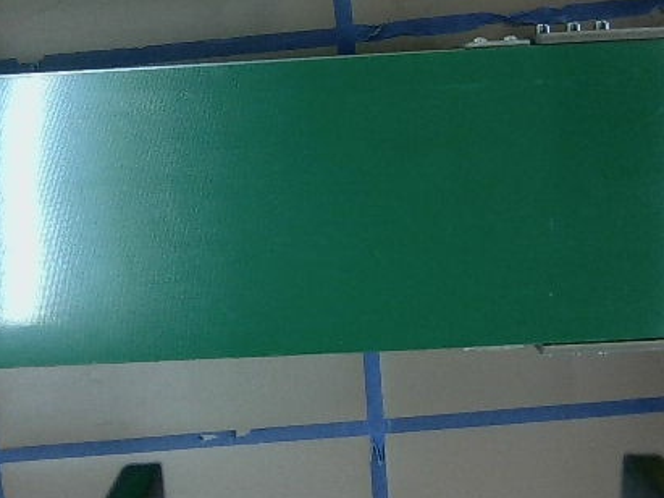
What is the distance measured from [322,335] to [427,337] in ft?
0.178

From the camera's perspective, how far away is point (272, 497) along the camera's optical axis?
1.617ft

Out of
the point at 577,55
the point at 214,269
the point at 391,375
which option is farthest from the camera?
the point at 391,375

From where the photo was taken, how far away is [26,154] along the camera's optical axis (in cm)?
37.5

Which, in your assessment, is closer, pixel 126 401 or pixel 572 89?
pixel 572 89

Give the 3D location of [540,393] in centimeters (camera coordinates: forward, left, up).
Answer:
(47.4, -13.0, -9.0)

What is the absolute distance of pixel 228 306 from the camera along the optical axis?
0.389m

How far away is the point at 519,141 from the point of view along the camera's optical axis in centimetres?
36.9

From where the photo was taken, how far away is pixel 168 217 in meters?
0.381

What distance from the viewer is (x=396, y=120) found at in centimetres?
36.7

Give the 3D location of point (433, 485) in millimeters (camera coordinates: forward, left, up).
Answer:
(489, -65, -151)

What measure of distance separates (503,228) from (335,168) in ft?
0.295

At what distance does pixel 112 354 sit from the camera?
396 mm

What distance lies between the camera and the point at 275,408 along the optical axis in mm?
479

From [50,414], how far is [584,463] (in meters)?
0.339

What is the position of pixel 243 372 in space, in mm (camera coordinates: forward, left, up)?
(474, 55, -77)

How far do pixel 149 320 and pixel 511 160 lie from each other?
0.201 m

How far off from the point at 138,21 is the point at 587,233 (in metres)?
0.273

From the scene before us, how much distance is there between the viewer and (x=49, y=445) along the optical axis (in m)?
0.487

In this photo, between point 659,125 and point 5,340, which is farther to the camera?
point 5,340

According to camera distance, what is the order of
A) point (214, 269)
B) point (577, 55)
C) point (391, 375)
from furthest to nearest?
point (391, 375) > point (214, 269) > point (577, 55)

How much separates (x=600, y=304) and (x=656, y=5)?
0.176 metres
